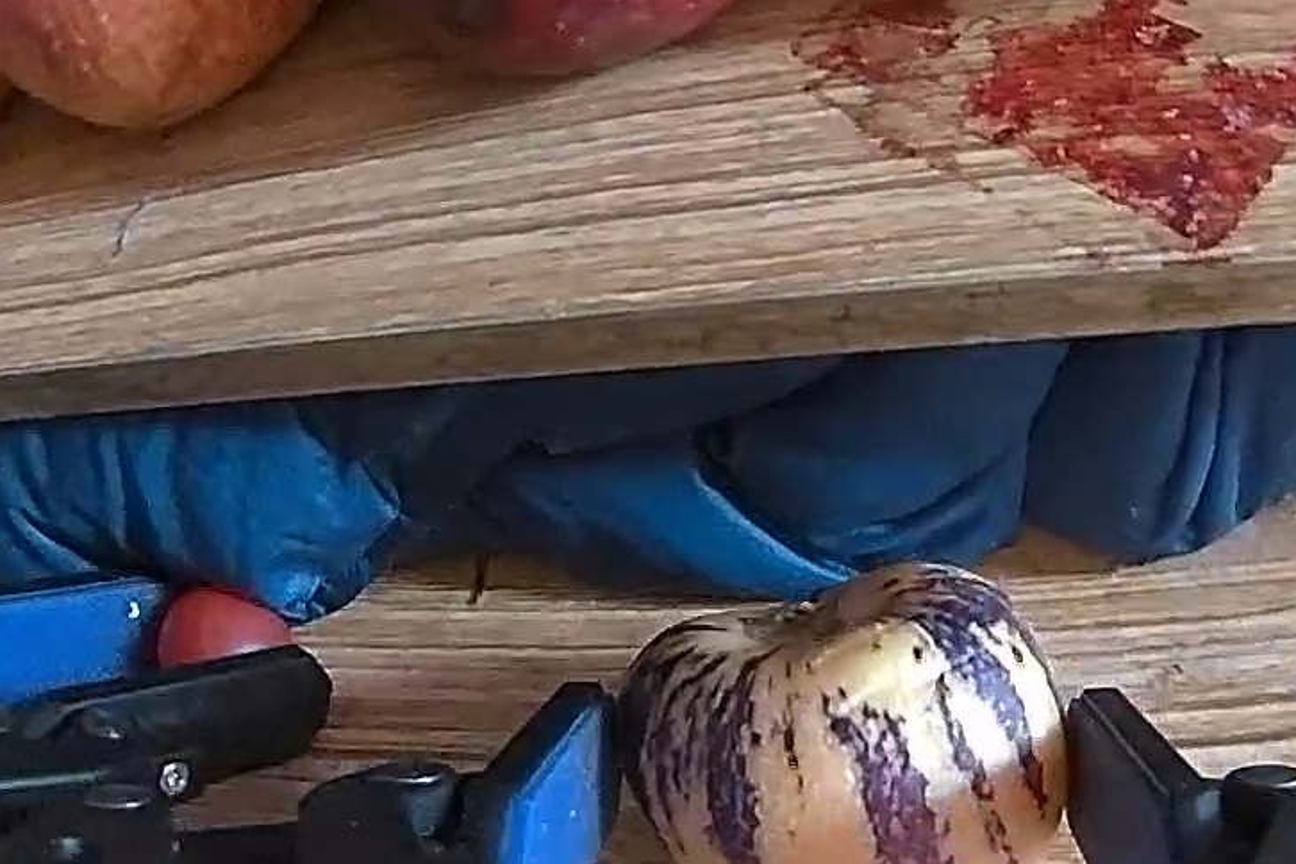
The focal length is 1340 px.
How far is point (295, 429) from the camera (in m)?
0.176
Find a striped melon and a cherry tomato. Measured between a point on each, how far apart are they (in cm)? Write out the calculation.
Striped melon: at (850, 768), depth: about 12.4 cm
Cherry tomato: at (206, 622), depth: about 18.6 cm
Offset across the image: about 9.8 cm
Depth offset = 18.6 - 12.4 = 6.2 cm
Distance = sqrt(offset across the image^2 + depth offset^2) = sqrt(9.8^2 + 6.2^2) = 11.6 cm
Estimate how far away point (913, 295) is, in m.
0.144
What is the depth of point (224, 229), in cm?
16.7
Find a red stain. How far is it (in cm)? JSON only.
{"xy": [1109, 99], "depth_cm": 15.1}
